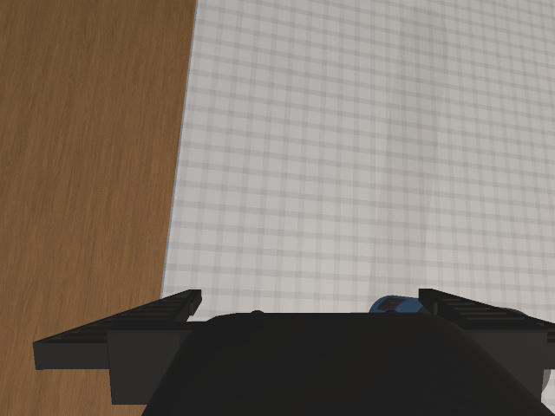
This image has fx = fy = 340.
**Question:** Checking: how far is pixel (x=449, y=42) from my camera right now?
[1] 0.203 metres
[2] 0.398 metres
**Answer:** 2

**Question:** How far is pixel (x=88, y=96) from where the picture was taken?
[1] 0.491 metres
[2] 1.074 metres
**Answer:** 2

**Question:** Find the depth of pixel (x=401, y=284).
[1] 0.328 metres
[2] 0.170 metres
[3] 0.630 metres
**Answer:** 1

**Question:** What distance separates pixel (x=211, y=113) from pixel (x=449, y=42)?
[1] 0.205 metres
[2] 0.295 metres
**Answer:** 2

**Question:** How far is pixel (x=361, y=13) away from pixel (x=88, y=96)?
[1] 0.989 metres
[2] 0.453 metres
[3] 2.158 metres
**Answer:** 1

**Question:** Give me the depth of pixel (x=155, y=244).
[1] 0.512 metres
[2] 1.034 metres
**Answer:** 2

